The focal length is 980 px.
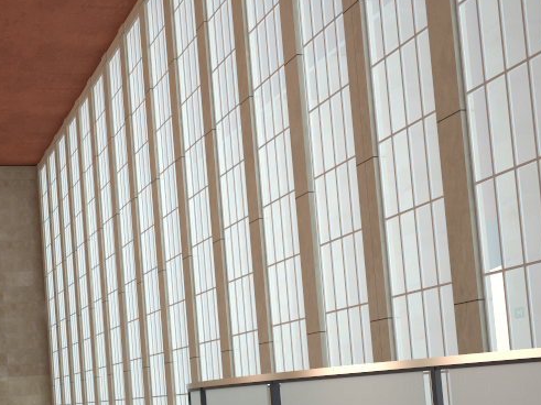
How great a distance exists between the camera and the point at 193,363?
33.3m

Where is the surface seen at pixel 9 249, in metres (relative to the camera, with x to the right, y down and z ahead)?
(-16.68, 2.89, 61.36)

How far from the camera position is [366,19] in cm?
2228

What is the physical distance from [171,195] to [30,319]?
2853cm

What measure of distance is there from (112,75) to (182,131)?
10734 mm

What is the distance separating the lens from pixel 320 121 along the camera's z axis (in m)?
24.4

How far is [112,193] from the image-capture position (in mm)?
43775

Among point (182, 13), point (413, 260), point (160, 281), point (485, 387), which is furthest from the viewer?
point (160, 281)

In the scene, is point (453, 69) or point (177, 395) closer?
point (453, 69)

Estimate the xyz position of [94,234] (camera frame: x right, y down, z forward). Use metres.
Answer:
(-8.73, 1.56, 48.09)

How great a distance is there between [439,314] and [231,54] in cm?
1324

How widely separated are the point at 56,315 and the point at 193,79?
93.6 feet

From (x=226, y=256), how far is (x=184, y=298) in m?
4.76

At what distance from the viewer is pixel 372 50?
22.1m

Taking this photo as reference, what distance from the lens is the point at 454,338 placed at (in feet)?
62.2

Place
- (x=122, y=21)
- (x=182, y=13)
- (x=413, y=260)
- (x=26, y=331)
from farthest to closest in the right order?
(x=26, y=331), (x=122, y=21), (x=182, y=13), (x=413, y=260)

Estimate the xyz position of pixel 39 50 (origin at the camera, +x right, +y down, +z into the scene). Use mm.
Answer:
(-10220, -6727, 43467)

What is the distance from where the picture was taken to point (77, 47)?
43.7 metres

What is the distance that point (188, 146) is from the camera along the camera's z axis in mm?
33986

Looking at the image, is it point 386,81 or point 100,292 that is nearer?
point 386,81

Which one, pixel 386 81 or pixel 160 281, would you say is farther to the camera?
pixel 160 281

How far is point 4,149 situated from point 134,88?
20822mm

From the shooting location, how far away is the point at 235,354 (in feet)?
98.2
